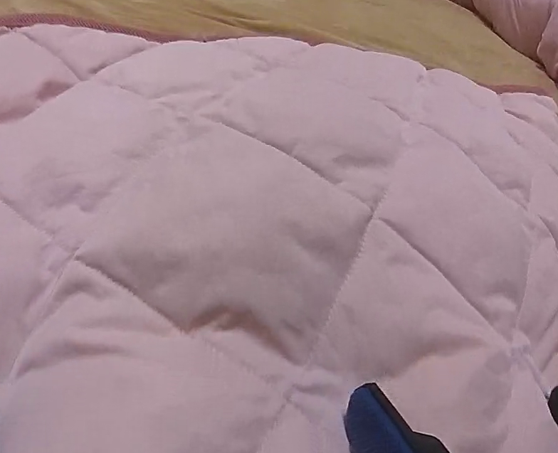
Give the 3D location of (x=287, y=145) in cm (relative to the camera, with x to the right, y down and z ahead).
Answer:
(0.4, -2.9, 15.5)

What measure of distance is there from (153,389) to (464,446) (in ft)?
0.301

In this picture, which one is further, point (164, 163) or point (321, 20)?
point (321, 20)

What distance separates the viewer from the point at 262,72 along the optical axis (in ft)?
0.628

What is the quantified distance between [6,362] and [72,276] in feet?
0.099

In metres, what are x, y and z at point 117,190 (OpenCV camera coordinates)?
(-0.050, -0.012, 0.130)

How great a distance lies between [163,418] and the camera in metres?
0.090

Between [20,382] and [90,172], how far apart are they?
0.072 m

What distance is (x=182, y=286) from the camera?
114 mm

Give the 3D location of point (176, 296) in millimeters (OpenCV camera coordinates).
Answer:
(-27, 19, 112)

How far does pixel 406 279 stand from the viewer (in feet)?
0.443

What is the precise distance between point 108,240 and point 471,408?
0.396ft

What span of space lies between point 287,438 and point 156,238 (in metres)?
0.065

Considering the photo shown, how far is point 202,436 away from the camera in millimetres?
90

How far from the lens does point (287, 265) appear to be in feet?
0.408

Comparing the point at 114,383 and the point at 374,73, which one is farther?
the point at 374,73

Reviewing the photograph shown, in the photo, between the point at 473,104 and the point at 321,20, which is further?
the point at 321,20

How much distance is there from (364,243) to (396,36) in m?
0.569

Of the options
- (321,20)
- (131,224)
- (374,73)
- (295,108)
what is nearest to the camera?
(131,224)

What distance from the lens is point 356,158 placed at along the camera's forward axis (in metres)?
0.160

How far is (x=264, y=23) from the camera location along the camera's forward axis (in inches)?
19.30

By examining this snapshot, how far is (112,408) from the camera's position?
0.291ft

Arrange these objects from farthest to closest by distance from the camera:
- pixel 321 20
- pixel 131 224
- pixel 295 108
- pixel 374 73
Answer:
pixel 321 20, pixel 374 73, pixel 295 108, pixel 131 224
